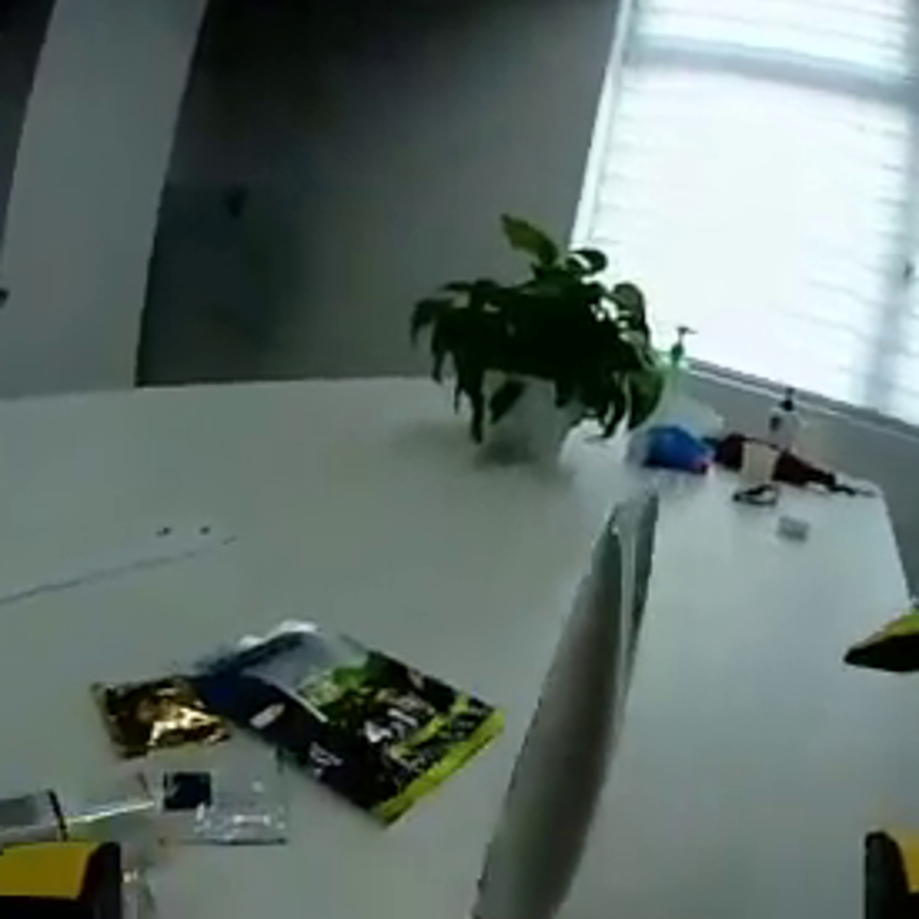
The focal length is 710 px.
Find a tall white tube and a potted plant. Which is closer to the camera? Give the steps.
Tall white tube: at (563, 723), depth ~ 18.2 cm
Potted plant: at (543, 339), depth ~ 97.2 cm
Compare the depths: 18.2 < 97.2
Answer: tall white tube
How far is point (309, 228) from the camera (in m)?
3.080
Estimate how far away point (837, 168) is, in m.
2.060
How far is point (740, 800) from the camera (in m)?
0.359
